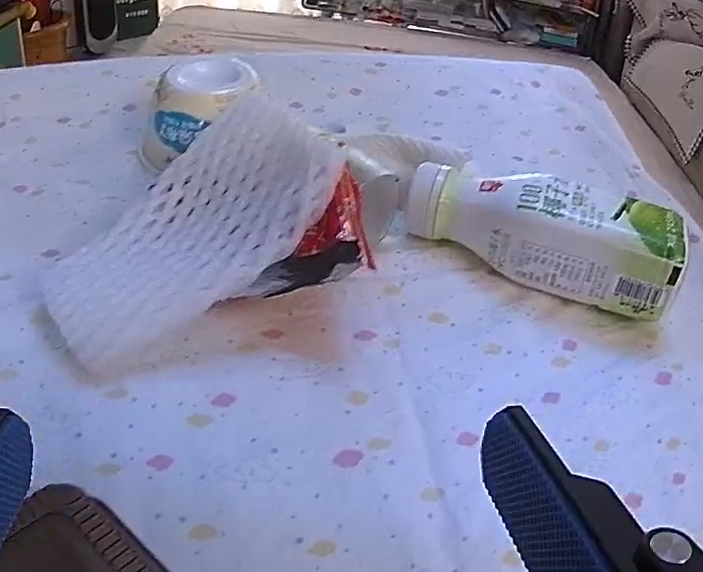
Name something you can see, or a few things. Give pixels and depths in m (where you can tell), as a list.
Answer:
- red wrapper [336,237]: 0.249 m
- white cup [206,107]
- white foam net [176,237]
- juice bottle [545,237]: 0.292 m

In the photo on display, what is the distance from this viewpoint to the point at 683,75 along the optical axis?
167.0 centimetres

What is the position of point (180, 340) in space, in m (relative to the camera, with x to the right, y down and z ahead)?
(-0.074, 0.024, 0.263)

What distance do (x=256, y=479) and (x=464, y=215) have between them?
0.169 m

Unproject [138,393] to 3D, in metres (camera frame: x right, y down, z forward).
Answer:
(-0.085, 0.044, 0.236)

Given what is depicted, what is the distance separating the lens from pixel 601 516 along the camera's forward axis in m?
0.080

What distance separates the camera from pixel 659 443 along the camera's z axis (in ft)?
0.828

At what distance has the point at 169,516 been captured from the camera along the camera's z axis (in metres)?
0.199

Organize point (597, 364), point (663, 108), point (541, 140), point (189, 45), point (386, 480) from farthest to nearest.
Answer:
point (189, 45) > point (663, 108) > point (541, 140) > point (597, 364) > point (386, 480)

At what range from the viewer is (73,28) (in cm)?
215.9

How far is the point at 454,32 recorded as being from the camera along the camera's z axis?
2354 millimetres

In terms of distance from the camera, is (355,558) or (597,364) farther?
(597,364)

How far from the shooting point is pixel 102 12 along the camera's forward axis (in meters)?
2.158

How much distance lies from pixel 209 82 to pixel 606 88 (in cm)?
214.0

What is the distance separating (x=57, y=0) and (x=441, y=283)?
7.898ft

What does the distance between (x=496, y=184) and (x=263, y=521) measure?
20.2cm

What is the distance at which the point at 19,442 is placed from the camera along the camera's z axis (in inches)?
3.81

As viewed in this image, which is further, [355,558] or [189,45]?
[189,45]
